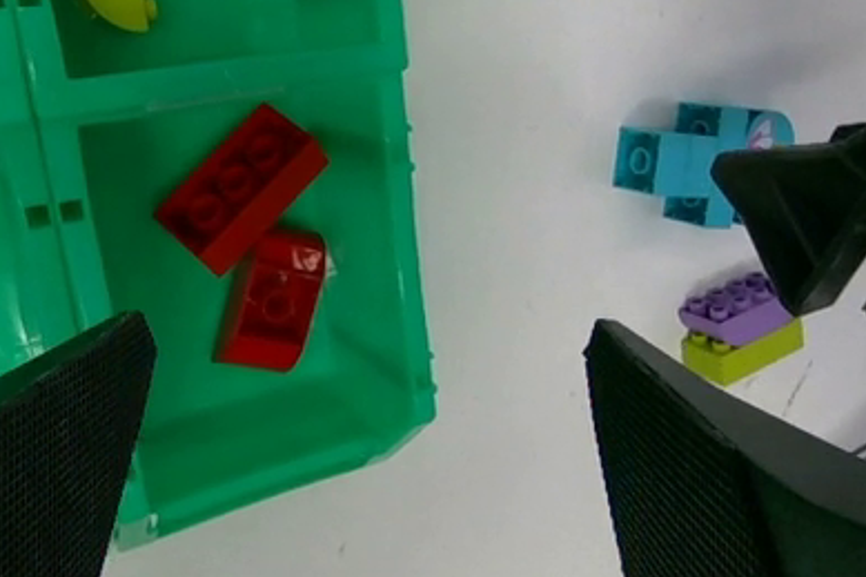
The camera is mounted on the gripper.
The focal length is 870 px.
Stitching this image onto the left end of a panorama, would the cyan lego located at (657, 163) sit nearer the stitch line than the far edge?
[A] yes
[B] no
A
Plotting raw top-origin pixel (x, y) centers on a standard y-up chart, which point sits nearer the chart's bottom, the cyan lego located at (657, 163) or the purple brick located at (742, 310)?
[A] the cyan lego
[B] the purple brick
A
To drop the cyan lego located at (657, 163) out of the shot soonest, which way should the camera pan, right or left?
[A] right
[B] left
B
